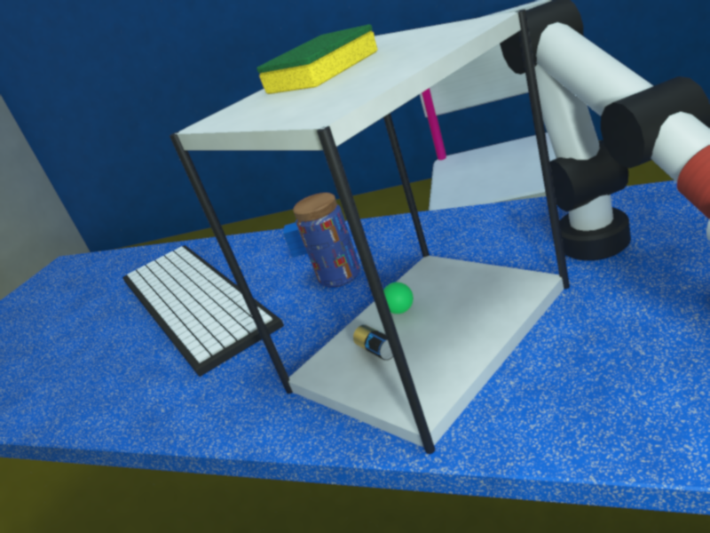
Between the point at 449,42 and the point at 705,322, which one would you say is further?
the point at 705,322

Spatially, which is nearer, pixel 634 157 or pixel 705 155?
pixel 705 155

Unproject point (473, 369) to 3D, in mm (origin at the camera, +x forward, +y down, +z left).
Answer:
(629, 105, -120)

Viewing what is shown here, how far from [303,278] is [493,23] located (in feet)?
1.625

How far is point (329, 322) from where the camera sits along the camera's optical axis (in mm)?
819

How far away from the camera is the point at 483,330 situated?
2.235 ft

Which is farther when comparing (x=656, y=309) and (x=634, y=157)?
(x=656, y=309)

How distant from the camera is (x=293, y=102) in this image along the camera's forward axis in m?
0.536

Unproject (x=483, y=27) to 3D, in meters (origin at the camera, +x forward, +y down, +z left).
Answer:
(0.573, -0.221, -0.119)

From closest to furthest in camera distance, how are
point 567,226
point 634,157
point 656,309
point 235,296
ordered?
1. point 634,157
2. point 656,309
3. point 567,226
4. point 235,296

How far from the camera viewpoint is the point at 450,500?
1428mm

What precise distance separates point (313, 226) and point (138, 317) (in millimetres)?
363

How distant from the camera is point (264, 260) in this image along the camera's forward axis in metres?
1.052

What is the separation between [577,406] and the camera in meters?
0.568

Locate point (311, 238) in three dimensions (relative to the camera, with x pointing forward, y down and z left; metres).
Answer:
(0.856, -0.039, 0.059)

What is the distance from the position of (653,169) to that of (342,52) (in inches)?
90.55

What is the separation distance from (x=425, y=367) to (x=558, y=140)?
1.023 ft

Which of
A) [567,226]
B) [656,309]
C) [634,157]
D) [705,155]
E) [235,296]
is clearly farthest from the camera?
[235,296]

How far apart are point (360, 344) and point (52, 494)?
5.280 ft

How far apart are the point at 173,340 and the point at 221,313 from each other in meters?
0.076

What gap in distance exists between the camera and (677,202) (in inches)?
32.21

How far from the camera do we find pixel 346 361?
707mm

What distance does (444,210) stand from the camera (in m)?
1.012
